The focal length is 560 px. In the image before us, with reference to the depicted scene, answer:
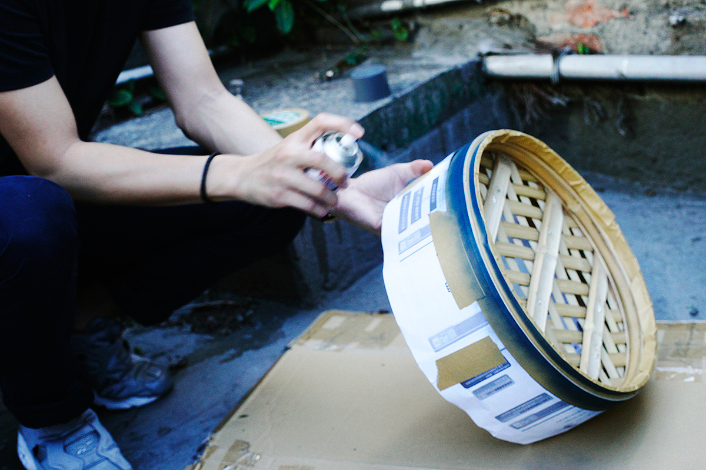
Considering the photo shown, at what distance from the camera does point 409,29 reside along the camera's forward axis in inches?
95.3

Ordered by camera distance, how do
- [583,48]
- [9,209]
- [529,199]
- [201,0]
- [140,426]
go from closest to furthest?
[9,209]
[529,199]
[140,426]
[583,48]
[201,0]

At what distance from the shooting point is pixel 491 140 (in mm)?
861

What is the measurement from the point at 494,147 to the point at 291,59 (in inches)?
76.2

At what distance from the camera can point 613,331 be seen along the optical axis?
952 mm

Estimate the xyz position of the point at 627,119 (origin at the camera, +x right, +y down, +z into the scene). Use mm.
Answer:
(965, -407, 1985)

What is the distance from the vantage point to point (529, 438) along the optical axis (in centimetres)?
85

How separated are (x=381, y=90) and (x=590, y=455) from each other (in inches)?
51.3

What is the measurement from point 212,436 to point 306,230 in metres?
0.73

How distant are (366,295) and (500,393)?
3.35 feet

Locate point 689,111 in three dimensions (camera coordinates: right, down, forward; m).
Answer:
(1.10, -0.40, 1.84)

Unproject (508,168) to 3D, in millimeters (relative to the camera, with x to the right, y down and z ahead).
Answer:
(268, -114, 974)

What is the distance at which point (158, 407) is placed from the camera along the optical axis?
4.44ft

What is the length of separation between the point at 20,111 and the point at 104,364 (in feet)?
2.14

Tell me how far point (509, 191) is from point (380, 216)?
226 millimetres

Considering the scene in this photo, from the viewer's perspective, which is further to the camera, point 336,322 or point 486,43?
point 486,43

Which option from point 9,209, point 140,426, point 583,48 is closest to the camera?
point 9,209

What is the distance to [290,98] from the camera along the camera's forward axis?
2.04 meters

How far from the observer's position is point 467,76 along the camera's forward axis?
212 cm

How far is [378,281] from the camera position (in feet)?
6.04

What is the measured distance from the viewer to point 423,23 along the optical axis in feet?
7.81

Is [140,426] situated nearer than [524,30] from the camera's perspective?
Yes
